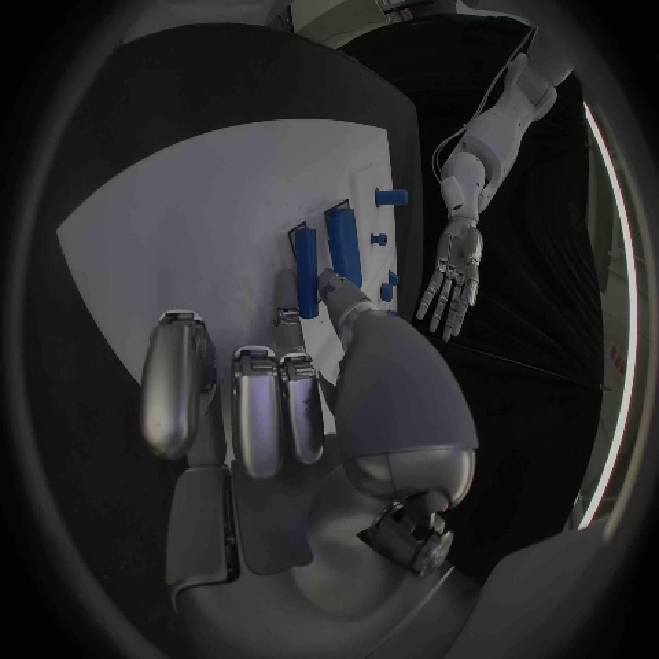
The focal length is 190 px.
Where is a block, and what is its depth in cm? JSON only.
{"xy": [339, 238], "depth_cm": 14.3}
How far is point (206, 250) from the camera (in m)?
0.091
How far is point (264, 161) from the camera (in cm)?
10.6
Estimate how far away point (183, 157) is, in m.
0.067
